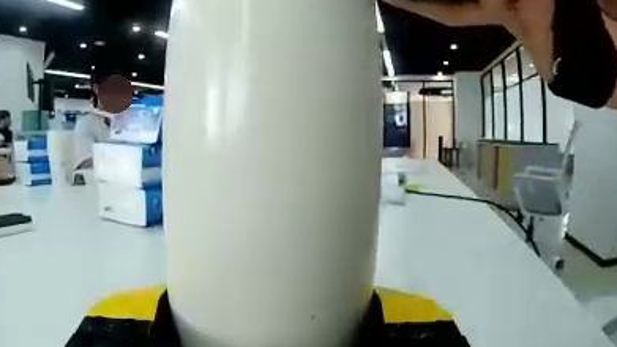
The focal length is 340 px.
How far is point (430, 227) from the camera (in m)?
0.411
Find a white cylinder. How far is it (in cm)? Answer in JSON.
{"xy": [272, 68], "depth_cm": 6.9}
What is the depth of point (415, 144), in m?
5.693
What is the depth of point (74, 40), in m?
5.132
